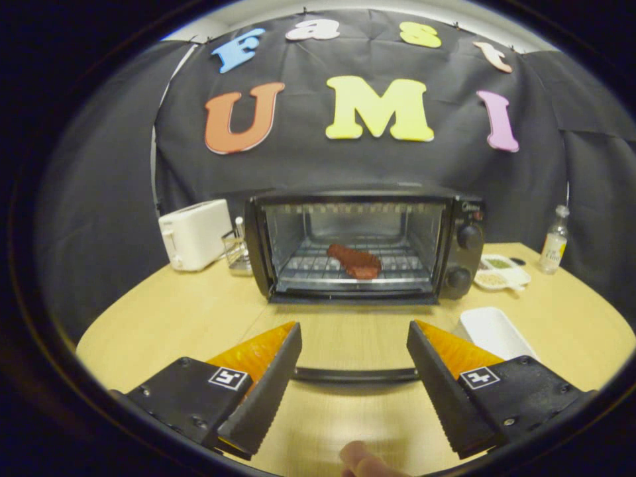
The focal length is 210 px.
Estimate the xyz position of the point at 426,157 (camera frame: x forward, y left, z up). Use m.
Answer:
(0.576, -0.338, 0.307)

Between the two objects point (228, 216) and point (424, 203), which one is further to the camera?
point (228, 216)

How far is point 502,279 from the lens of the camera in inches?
11.83

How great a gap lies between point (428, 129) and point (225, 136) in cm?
70.1

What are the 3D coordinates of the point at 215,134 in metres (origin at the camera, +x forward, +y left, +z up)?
(0.630, 0.401, 0.432)

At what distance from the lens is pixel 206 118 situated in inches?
23.96

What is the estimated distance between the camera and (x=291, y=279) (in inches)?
13.43

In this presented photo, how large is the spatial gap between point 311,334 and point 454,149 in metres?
0.730

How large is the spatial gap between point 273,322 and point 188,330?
6.23 inches

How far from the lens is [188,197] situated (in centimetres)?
71.7

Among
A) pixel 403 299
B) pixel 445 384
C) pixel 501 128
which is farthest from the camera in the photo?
pixel 501 128

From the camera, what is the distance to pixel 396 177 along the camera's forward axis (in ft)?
2.022

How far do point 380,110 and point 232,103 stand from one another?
540mm

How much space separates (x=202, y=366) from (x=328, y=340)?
218 millimetres

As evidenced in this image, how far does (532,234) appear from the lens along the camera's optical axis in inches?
21.96

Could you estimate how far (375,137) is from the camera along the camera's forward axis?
58.7cm

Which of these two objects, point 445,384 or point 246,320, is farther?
point 246,320

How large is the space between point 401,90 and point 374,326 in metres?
0.798

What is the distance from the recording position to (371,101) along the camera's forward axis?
549mm

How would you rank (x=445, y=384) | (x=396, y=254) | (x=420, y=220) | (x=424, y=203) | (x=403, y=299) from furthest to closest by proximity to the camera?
(x=396, y=254) → (x=420, y=220) → (x=403, y=299) → (x=424, y=203) → (x=445, y=384)

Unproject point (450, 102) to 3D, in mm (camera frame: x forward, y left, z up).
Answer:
(490, -432, 572)

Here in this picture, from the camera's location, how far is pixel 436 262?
276 mm
